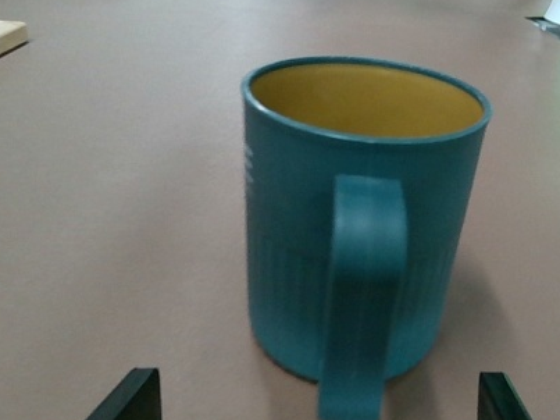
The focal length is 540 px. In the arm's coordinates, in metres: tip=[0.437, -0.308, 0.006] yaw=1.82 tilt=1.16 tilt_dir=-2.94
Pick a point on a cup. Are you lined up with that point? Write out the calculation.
Cup: pixel (361, 146)
Spot straight below the gripper: (322, 380)
Gap right in the picture ≈ 0.007 m
Gap up in the picture ≈ 0.014 m
Picture right, in the arm's axes = (cos(yaw), sin(yaw)) = (cos(1.82), sin(1.82)) = (-0.247, 0.969)
Picture up, in the arm's axes = (-sin(yaw), cos(yaw)) = (-0.969, -0.247)
Move = gap right × picture right + gap up × picture up = 0.007 × (-0.247, 0.969) + 0.014 × (-0.969, -0.247) = (-0.015, 0.003) m
Target = tip + move = (0.437, -0.308) + (-0.015, 0.003) = (0.422, -0.305) m
Length of the move = √((-0.015)² + 0.003²) = 0.015 m
Lined up (within 0.02 m)? 0.015 < 0.02, so yes
